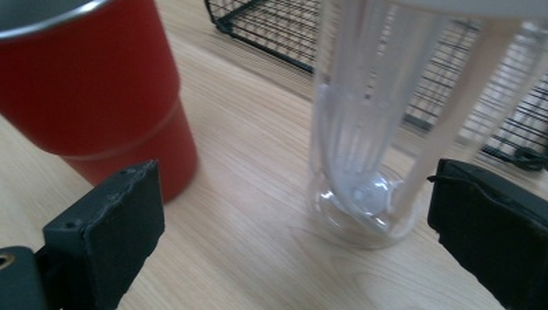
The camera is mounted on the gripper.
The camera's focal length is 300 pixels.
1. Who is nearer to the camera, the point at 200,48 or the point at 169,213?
The closer one is the point at 169,213.
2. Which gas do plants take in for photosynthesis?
Carbon dioxide
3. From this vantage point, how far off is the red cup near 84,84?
Estimated at 11 cm.
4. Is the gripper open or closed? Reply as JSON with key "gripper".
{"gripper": "open"}
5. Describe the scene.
A red cup with a silvery rim stands on the left of a light wood-grain surface, and a clear container with tube-like pieces inside stands on the right. A dark wire mesh basket or rack is behind them. Two black gripper fingers reach in from the lower left and right.
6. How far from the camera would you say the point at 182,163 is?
Its depth is about 19 cm.
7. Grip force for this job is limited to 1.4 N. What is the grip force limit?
1.4 N
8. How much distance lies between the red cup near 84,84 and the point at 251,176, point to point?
The distance is about 12 cm.
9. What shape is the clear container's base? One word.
Round
